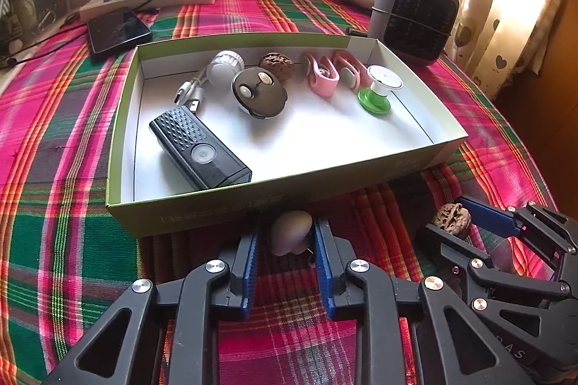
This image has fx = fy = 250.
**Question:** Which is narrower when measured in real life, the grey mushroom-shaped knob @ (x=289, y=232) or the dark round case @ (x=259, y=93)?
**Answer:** The grey mushroom-shaped knob

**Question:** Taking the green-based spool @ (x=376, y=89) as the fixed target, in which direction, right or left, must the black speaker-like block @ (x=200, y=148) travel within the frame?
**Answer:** Right

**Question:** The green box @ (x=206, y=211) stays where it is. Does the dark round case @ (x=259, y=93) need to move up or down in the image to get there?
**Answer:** Down

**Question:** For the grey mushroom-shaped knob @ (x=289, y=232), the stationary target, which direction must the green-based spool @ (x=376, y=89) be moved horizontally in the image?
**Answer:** Left

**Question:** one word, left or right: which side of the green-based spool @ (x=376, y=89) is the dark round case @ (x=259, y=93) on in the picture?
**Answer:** Left

